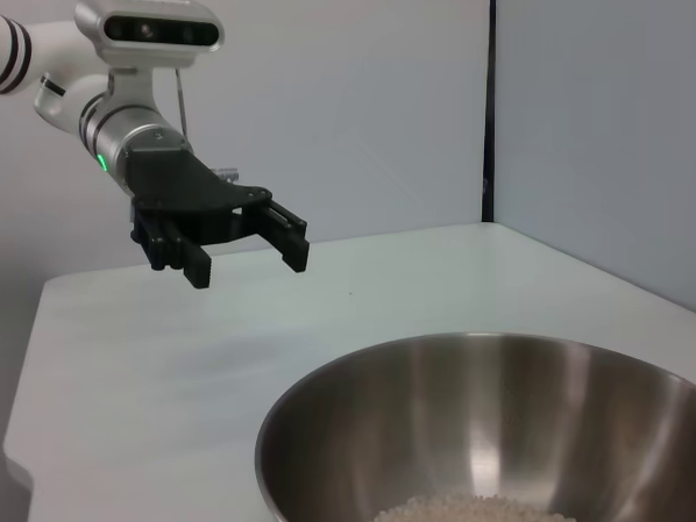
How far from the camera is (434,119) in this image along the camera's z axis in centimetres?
95.8

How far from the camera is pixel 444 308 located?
70.7 cm

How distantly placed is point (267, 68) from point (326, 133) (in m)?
0.110

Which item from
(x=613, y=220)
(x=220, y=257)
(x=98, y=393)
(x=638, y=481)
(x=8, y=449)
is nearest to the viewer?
(x=638, y=481)

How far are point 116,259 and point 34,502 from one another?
0.479m

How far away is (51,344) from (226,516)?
0.324 metres

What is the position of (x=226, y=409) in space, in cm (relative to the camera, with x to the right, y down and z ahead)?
(-9.1, 11.1, 52.6)

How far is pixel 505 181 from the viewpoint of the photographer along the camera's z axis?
3.216ft

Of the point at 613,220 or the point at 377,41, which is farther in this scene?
the point at 377,41

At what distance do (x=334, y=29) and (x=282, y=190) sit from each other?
0.210 m

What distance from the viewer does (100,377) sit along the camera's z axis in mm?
586

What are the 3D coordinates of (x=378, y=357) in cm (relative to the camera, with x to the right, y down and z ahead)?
(1.8, 5.6, 40.7)

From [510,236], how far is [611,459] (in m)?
0.596

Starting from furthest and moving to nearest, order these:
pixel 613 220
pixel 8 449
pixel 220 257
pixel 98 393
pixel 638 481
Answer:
pixel 220 257
pixel 613 220
pixel 98 393
pixel 8 449
pixel 638 481

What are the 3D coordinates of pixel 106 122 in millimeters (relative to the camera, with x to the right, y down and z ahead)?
(-179, -103, 530)

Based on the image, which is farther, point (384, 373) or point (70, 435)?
point (70, 435)

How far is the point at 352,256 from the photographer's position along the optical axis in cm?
88.6

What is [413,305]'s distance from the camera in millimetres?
721

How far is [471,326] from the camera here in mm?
663

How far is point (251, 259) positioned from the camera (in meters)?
0.888

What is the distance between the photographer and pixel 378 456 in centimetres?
39.6

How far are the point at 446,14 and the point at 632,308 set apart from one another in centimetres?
45.9
